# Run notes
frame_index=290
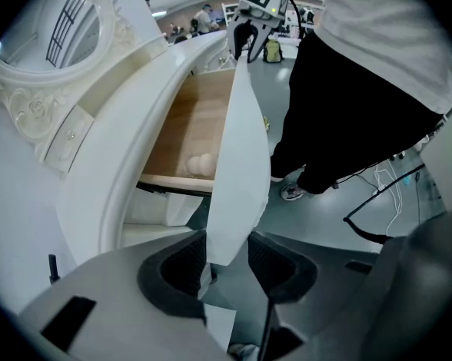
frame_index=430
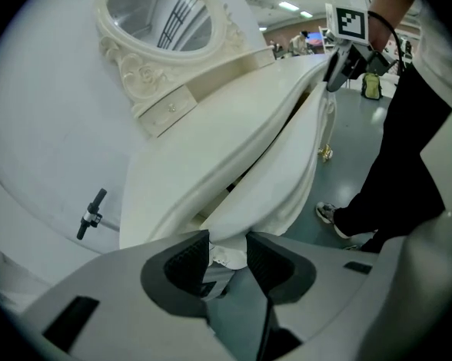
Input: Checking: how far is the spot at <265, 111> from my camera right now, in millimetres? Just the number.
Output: 122
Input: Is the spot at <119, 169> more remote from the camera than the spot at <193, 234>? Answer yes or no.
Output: Yes
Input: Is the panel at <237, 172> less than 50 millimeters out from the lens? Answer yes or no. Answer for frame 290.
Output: No
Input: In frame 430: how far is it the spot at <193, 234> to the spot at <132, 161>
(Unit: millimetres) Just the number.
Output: 347
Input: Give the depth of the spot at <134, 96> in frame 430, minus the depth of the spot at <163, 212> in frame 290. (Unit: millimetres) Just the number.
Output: 37
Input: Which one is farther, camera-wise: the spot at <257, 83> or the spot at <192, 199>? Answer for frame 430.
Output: spot at <257, 83>
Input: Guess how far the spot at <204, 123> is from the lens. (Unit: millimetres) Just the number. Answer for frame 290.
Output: 275
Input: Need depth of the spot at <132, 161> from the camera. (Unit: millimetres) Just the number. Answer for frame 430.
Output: 294
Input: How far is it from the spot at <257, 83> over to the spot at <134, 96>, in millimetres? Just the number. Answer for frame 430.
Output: 385
